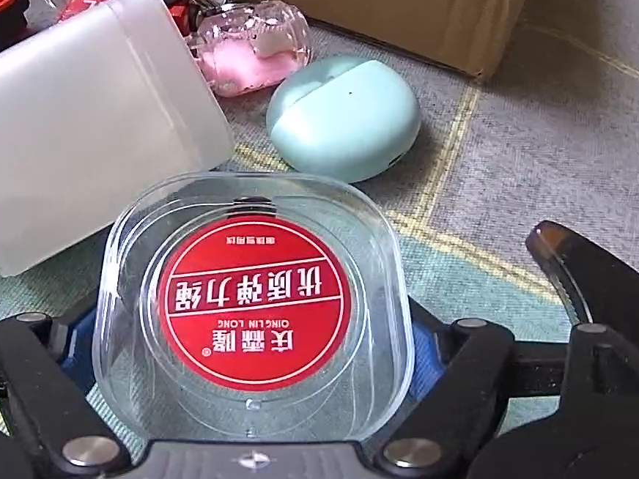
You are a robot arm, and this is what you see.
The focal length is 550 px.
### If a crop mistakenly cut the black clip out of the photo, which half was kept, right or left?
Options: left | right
left

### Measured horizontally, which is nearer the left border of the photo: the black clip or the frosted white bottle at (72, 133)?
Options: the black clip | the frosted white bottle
the frosted white bottle

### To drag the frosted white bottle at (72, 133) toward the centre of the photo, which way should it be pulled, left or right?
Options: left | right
right

